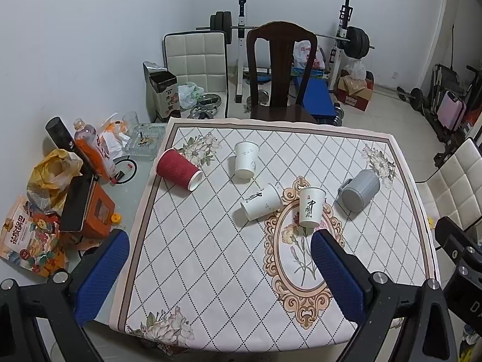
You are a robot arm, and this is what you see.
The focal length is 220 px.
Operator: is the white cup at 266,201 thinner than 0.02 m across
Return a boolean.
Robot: false
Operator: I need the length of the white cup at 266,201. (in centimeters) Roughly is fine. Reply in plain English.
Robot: The actual length of the white cup at 266,201 is close to 9 cm.
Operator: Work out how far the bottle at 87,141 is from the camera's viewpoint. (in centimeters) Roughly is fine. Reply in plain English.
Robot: In this image, the depth of the bottle at 87,141 is roughly 52 cm.
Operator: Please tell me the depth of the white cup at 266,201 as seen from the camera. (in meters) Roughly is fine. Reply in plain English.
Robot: The range from the camera to the white cup at 266,201 is 0.51 m.
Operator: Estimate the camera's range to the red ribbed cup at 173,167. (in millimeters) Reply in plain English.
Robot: Measured from the camera, the red ribbed cup at 173,167 is 575 mm away.
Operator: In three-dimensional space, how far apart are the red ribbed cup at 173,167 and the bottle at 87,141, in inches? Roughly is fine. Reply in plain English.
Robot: From the red ribbed cup at 173,167 to the bottle at 87,141 it is 10 in.
